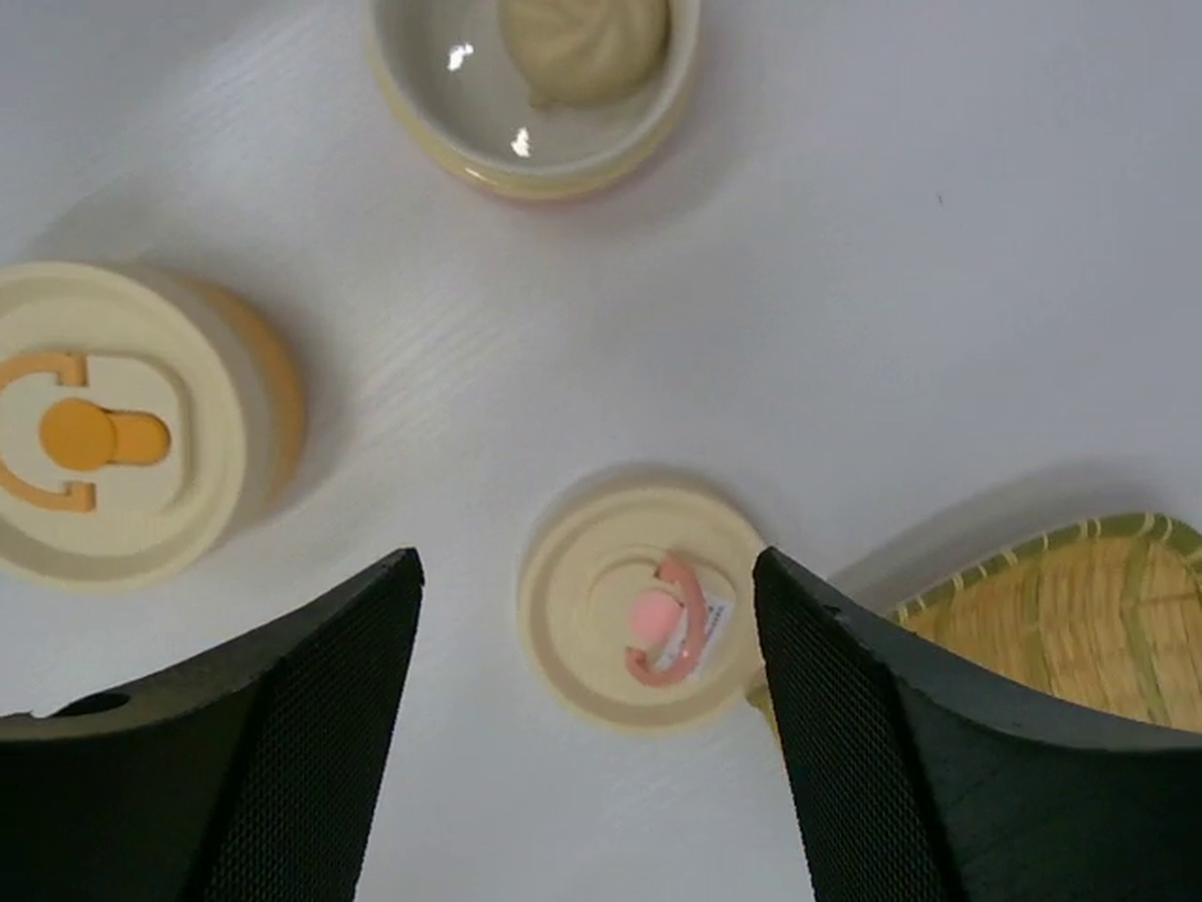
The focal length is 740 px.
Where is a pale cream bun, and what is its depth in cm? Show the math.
Pixel: (583, 42)
Edge pixels: (509, 54), (663, 54)
Apparent size = 663 − 509 = 154 px
True size ≈ 5.4 cm
Depth = focal length × true size / apparent size = 740 × 5.4 / 154 = 25.9 cm
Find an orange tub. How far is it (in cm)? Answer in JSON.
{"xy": [132, 442], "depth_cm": 24.7}
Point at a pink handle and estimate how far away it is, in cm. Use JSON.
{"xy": [693, 617], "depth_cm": 31.0}
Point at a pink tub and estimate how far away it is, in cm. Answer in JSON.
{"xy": [534, 139], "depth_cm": 28.0}
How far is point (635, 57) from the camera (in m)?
0.252
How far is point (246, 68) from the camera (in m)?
0.285
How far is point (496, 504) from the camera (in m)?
0.323
